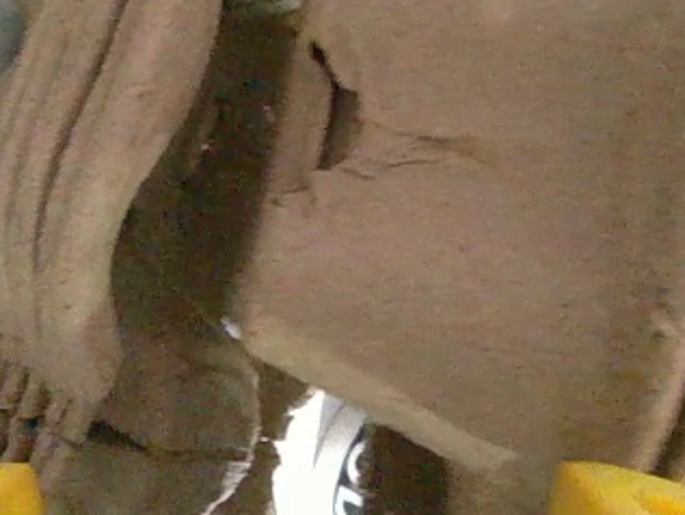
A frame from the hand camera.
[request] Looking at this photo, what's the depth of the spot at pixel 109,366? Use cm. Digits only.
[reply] 11.7
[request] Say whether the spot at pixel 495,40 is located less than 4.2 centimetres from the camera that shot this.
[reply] no
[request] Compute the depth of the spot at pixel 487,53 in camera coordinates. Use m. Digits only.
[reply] 0.103
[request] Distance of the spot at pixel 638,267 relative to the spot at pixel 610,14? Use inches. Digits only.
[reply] 1.1
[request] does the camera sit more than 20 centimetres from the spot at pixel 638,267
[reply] no
